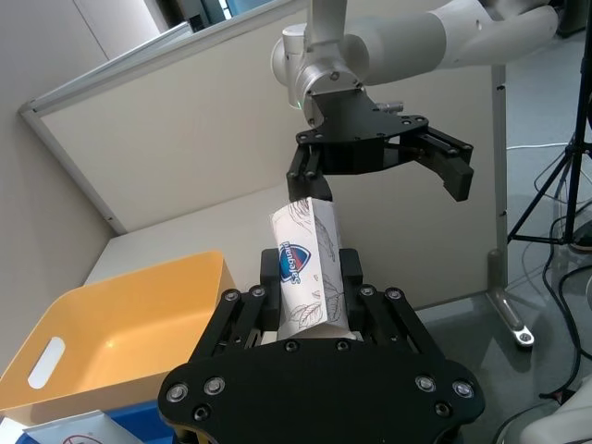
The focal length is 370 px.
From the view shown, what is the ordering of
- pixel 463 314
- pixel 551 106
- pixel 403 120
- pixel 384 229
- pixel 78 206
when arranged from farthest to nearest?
pixel 551 106
pixel 463 314
pixel 384 229
pixel 78 206
pixel 403 120

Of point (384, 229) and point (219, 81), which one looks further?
point (384, 229)

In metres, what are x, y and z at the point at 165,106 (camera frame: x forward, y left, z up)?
(0.834, 0.300, 0.267)

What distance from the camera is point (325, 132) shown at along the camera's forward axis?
0.244 metres

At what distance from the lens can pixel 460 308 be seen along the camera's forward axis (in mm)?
1394

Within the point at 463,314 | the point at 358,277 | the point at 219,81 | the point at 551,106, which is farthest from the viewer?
the point at 551,106

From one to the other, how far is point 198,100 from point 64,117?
1.022 ft

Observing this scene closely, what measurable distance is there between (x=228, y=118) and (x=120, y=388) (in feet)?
2.065

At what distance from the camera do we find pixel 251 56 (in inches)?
31.12

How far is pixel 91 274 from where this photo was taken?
88.8cm

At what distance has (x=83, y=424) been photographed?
0.300m

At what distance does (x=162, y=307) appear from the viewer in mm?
618

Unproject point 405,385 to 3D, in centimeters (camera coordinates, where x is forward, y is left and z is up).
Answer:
(10.4, -3.2, -4.7)

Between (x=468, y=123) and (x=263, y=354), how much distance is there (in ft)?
3.213

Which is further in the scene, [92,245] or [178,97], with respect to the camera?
[92,245]

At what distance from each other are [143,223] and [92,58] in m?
0.755

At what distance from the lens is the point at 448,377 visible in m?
0.104

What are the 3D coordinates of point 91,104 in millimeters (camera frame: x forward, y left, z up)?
(817, 463, 267)

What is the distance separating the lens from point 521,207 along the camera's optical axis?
1706 mm

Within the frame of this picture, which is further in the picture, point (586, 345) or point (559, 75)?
point (559, 75)

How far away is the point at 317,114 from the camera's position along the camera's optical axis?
0.289m

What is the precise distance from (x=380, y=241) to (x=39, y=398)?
2.927 ft

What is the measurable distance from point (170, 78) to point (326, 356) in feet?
2.703
